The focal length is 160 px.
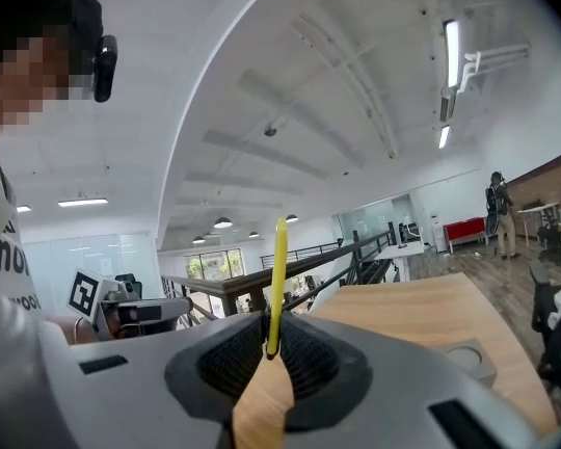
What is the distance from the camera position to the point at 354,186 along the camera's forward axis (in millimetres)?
5837

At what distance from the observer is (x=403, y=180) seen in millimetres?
4633

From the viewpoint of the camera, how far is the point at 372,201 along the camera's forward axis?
5451mm

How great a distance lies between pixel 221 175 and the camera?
4591 mm

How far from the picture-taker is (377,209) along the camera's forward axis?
20.832 ft

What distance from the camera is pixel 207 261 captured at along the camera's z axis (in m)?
7.116

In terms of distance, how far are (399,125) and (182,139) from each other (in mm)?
4727

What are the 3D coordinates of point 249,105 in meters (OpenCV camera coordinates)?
(-0.528, -2.159, 2.453)

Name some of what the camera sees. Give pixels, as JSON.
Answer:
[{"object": "box", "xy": [477, 359]}, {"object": "knife", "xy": [276, 280]}]

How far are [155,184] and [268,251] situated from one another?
235.52 inches

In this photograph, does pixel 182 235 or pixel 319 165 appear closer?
pixel 319 165

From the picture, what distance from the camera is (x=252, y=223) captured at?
8198 mm

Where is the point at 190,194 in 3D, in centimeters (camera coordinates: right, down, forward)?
(-294.4, -101.1, 469.9)

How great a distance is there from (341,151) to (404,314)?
447.6 cm

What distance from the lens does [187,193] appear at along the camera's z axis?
4593 millimetres

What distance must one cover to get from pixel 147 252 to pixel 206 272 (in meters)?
3.745

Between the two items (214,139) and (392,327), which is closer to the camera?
(392,327)

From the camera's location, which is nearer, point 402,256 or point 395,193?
point 402,256
